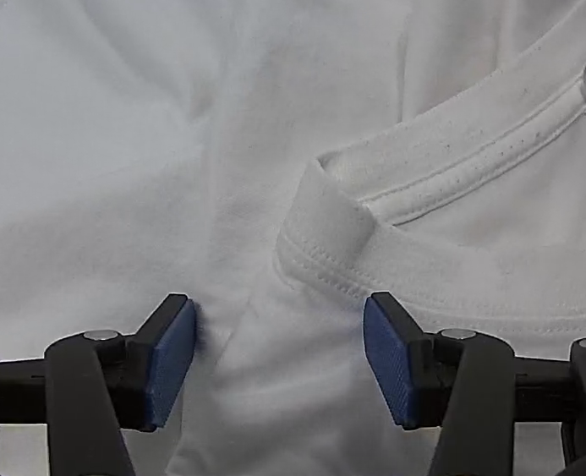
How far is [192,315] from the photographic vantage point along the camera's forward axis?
0.488ft

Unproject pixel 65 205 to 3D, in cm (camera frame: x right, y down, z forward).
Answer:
(-6.3, -0.8, 16.8)

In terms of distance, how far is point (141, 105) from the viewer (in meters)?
0.19

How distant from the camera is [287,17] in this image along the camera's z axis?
169 millimetres

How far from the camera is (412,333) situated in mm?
117

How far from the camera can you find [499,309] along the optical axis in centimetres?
14.3

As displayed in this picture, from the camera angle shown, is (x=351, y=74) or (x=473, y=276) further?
(x=351, y=74)

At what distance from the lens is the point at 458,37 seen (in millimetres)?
176

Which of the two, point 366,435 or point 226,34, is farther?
point 226,34

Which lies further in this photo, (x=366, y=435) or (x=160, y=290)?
(x=160, y=290)

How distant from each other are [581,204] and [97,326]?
0.13 metres

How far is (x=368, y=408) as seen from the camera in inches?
5.54

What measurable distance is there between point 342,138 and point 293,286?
4.6cm

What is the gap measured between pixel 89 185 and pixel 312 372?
0.08m

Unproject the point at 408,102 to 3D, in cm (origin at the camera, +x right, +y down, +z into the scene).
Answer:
(3.3, -3.8, 17.4)

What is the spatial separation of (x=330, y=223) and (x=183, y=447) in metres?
0.06

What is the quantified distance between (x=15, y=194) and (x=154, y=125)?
0.05 metres

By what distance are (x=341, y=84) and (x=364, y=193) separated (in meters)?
0.03

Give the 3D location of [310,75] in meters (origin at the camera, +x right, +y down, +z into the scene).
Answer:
(0.005, -0.044, 0.170)

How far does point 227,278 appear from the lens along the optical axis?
158 mm

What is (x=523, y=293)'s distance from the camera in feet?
0.47
